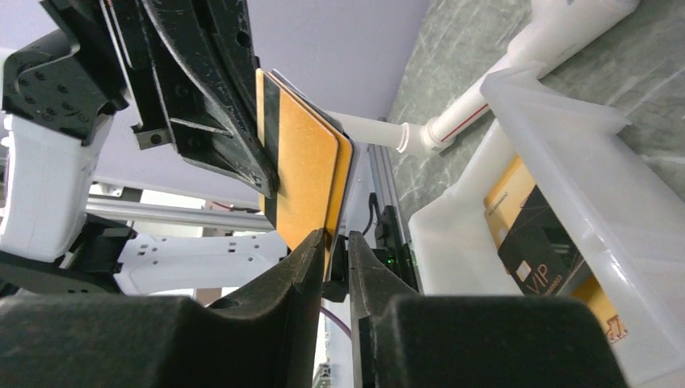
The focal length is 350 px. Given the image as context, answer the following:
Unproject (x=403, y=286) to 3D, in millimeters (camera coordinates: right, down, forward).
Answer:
(13, 23, 84)

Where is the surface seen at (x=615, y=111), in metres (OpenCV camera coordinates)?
(0.142, -0.043, 0.185)

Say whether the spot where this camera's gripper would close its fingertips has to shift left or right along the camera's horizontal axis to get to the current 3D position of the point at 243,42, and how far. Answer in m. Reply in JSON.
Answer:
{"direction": "left", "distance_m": 0.050}

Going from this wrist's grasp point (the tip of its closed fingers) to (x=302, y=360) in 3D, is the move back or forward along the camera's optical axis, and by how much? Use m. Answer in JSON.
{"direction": "back", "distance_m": 0.068}

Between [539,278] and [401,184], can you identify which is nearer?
[539,278]

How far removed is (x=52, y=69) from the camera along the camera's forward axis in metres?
0.235

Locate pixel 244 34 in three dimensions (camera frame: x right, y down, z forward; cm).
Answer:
(-5.5, -8.3, 18.2)

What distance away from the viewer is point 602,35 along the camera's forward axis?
0.207 m

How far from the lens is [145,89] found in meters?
0.195

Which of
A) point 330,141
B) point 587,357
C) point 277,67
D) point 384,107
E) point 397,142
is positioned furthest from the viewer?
point 384,107

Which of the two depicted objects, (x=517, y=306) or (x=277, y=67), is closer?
(x=517, y=306)

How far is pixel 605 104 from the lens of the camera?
0.653 ft

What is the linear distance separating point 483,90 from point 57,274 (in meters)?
0.442

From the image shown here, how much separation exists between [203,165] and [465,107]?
215 mm

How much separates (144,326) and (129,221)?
2.822ft

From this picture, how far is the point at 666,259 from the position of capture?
0.104 meters

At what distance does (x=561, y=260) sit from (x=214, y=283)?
36.4cm

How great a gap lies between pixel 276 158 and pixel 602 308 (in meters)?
0.183

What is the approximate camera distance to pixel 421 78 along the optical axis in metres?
0.485

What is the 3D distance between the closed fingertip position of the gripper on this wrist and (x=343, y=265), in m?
0.279

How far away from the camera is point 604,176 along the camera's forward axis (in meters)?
0.140

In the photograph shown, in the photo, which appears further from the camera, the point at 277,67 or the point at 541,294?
the point at 277,67

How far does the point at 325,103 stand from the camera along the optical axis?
2.017ft

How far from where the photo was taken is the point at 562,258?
0.615ft

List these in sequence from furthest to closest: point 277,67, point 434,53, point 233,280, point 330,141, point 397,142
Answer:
point 277,67 → point 434,53 → point 233,280 → point 397,142 → point 330,141

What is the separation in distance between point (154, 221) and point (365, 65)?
0.570 meters

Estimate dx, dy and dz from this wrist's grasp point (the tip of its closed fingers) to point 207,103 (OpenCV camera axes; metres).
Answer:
(-0.069, -0.065, 0.035)
